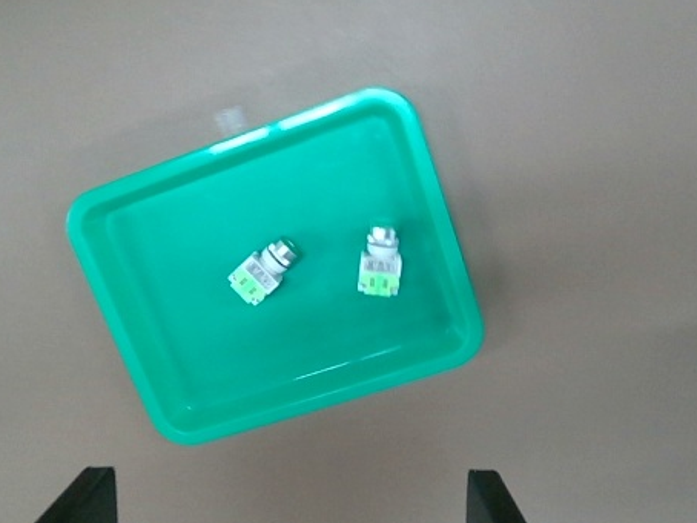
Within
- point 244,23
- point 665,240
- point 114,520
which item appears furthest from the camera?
point 665,240

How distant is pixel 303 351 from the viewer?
0.59 metres

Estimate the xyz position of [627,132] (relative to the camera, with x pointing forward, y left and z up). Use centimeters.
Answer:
(53.3, -24.8, 11.5)

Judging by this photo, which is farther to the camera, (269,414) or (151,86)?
(269,414)

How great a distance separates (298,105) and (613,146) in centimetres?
28.4

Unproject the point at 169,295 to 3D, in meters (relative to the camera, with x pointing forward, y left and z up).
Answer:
(0.576, 0.175, -0.033)

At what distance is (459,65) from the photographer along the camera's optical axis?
1.715 feet

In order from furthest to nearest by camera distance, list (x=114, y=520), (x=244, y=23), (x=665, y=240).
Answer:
1. (x=665, y=240)
2. (x=244, y=23)
3. (x=114, y=520)

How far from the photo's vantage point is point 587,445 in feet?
1.98

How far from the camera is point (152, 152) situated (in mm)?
545

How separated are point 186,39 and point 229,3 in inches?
1.93

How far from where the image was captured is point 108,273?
55.2cm

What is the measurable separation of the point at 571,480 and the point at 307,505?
0.897 feet

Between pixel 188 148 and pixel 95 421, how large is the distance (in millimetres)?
301

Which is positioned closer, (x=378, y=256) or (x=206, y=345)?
(x=378, y=256)

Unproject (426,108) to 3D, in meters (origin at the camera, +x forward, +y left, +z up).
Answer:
(0.531, -0.069, 0.137)

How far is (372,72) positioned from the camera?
1.723ft

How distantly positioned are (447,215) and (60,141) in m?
0.36

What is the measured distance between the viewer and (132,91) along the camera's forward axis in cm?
53.3

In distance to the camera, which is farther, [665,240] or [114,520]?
[665,240]

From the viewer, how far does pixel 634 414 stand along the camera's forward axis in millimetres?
594

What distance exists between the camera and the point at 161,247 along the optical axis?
1.854 ft

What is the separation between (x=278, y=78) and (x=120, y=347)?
0.29 metres
